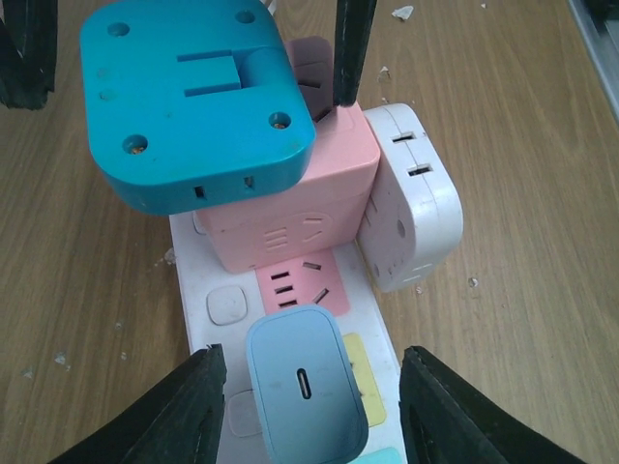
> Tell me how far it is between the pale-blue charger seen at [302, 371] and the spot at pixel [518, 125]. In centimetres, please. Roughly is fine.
~21 cm
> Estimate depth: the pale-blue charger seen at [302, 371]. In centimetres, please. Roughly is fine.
~10 cm
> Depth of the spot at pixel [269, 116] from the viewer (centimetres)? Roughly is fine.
~10 cm
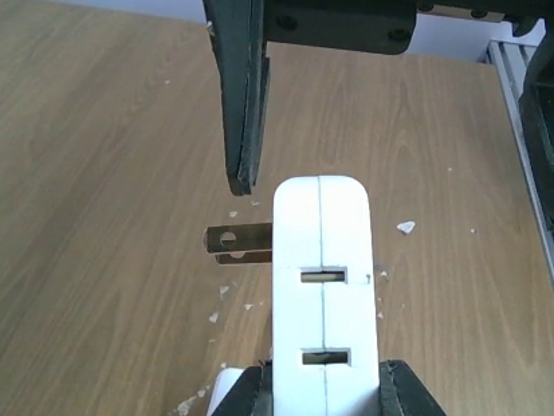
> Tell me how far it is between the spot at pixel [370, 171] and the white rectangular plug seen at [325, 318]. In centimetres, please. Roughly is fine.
~44 cm
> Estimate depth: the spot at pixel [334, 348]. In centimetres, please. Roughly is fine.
~8 cm
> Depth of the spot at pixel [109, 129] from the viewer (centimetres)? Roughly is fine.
~53 cm
